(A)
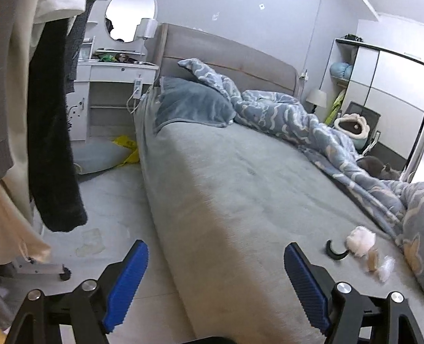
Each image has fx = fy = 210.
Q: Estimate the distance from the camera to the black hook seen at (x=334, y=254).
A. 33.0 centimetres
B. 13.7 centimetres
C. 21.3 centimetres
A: A
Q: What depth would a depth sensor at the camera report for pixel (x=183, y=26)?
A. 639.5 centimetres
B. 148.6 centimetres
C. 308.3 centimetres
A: B
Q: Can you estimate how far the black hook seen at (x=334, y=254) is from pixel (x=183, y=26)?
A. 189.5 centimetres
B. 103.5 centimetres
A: A
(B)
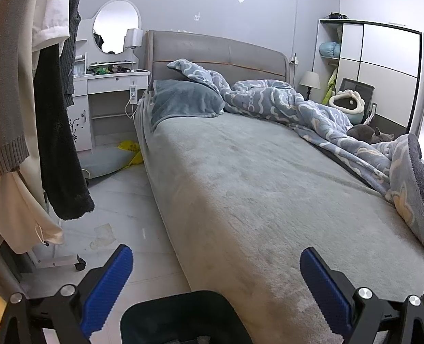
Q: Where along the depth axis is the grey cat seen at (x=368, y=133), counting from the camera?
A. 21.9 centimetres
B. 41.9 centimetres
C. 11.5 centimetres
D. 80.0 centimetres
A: D
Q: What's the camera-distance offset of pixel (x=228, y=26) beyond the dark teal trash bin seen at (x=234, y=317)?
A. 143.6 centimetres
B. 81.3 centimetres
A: A
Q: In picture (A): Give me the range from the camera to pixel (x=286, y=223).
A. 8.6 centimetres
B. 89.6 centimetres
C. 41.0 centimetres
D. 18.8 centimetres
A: C
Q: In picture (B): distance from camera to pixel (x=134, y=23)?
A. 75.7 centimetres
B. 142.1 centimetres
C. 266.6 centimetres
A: B
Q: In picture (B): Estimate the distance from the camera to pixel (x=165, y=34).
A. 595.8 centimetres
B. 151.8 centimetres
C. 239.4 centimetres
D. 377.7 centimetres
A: B
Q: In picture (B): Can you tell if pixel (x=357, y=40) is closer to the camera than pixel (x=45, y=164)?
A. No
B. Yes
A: A
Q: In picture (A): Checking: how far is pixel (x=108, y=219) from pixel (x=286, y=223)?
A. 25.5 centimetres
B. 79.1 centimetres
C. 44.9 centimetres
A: B
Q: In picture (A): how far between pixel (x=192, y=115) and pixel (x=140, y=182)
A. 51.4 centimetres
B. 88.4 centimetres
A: A
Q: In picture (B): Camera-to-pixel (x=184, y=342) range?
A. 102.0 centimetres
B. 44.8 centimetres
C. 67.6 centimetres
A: B
